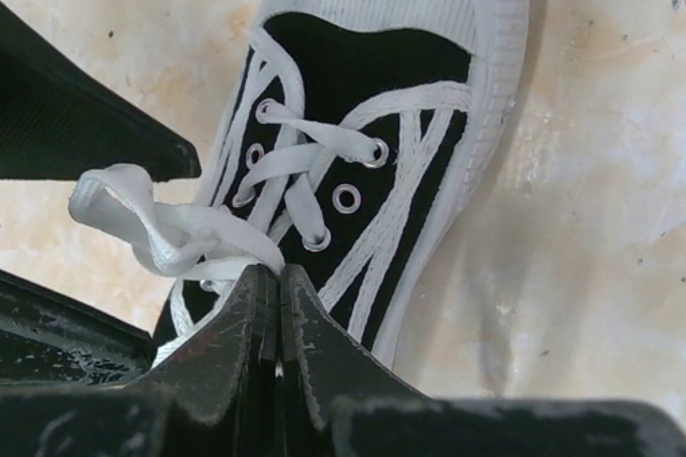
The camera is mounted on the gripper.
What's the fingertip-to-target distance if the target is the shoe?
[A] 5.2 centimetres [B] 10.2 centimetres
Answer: A
